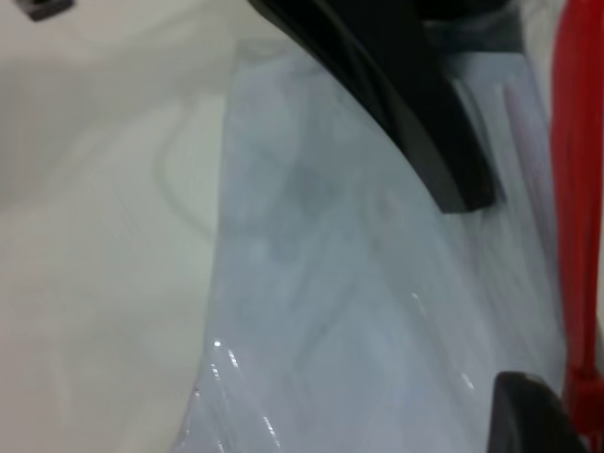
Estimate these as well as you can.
(1) How far into the scene is point x=172, y=7, counting from the camera? Report lengths in cm.
Solution: 44.2
(2) Depth to point x=161, y=120, please. Report lengths in cm.
Solution: 40.6
(3) Which of point x=409, y=371 and point x=122, y=316 is the camera farther from?
Solution: point x=122, y=316
(4) I'd like the distance from the camera to point x=338, y=360. Report lengths in cm.
Solution: 30.0
(5) Need depth of point x=180, y=1 from the camera. Report lengths in cm.
Solution: 44.1
(6) Where along the depth axis is point x=251, y=437, counting from the camera? Report lengths in cm.
Solution: 30.0
(7) How far is point x=338, y=360 away from point x=251, y=437? Report lengths in cm.
Solution: 5.2
